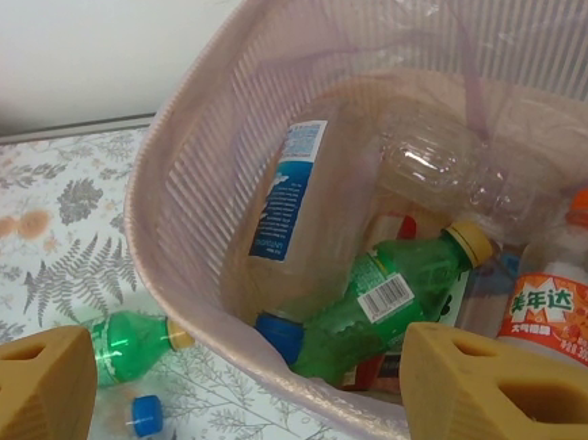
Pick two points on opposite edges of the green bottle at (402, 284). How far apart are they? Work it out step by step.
True size ≈ 14.0 cm
Opposite edges: (301, 351), (482, 233)
Size in the image = √((482 − 301)² + (351 − 233)²) = 216 px
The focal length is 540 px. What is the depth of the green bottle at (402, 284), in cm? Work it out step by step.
Distance from the camera = focal length × true size ÷ size in the image = 540 × 14.0 ÷ 216 = 35.0 cm
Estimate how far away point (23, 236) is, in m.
0.62
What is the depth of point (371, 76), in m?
0.37
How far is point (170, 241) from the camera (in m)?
0.24
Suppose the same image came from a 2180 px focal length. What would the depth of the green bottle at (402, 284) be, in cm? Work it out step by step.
Distance from the camera = focal length × true size ÷ size in the image = 2180 × 14.0 ÷ 216 = 141.3 cm
